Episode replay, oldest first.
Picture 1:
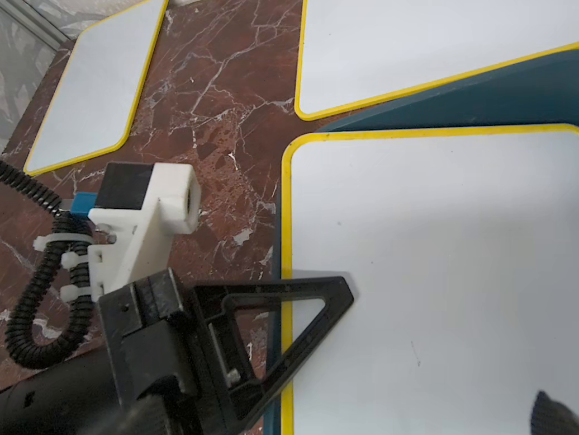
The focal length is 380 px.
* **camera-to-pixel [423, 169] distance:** 0.264 meters
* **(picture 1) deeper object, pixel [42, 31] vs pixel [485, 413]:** pixel [42, 31]
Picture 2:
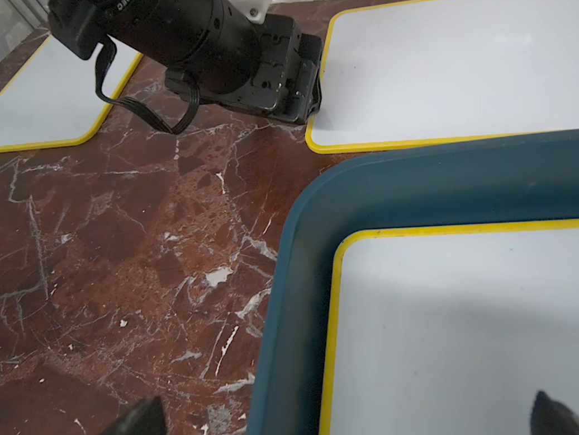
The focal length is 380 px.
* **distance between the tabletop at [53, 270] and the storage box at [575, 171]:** 0.415 meters
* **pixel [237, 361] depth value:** 0.266 meters
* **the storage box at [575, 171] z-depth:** 0.199 meters
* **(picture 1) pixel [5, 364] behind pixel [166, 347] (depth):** 0.333 meters
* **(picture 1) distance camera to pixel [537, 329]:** 0.206 meters
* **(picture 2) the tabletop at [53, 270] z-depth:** 0.369 meters
